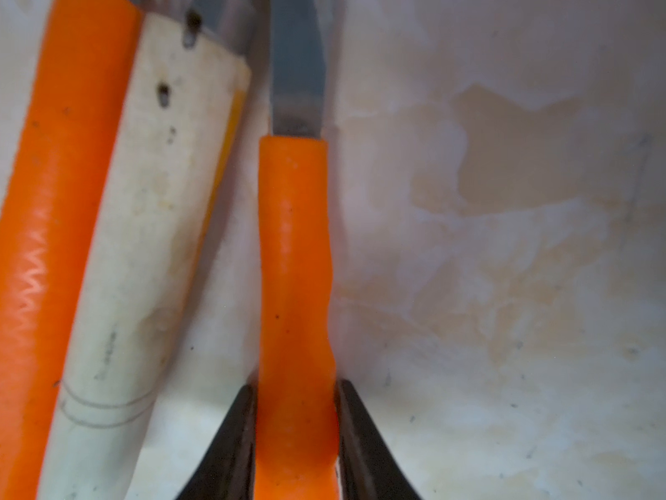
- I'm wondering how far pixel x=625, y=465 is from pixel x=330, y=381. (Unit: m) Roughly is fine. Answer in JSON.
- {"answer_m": 0.12}
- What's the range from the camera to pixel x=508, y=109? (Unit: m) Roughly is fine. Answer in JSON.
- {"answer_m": 0.07}
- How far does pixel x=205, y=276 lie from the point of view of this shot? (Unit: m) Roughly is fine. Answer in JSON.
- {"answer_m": 0.08}
